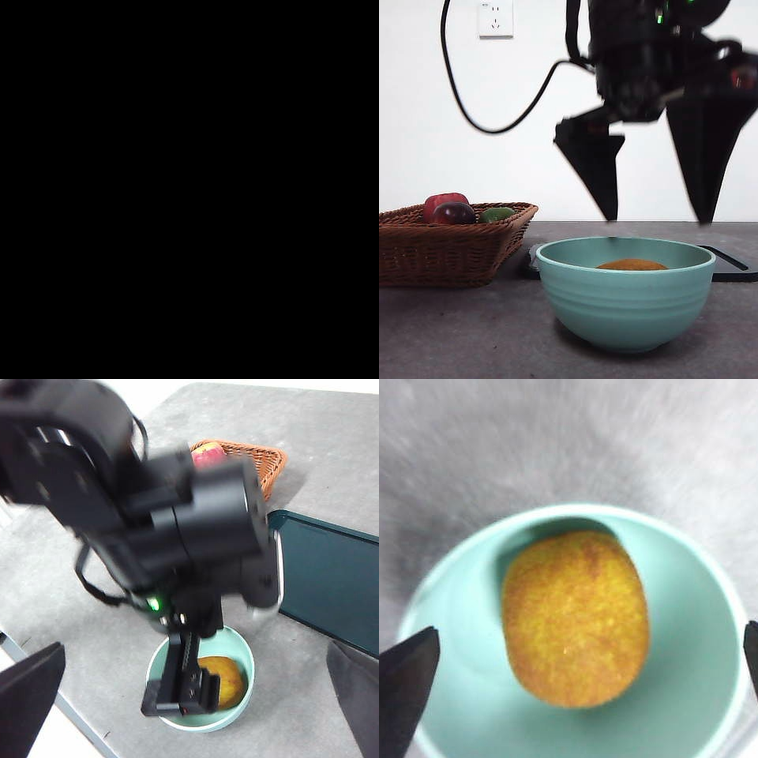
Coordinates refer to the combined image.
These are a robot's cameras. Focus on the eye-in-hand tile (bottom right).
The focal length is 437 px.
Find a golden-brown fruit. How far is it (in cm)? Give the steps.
Position in the image: (575, 620)
Opposite edges: (561, 534), (590, 706)
Apparent size = √((590 - 561)² + (706 - 534)²) = 174 px
Physical size ≈ 6.6 cm
Distance from the camera = focal length × physical size / apparent size = 437 × 6.6 / 174 = 16.6 cm
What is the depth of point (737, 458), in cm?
18.9
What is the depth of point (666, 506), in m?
0.193
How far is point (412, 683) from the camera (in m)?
0.107
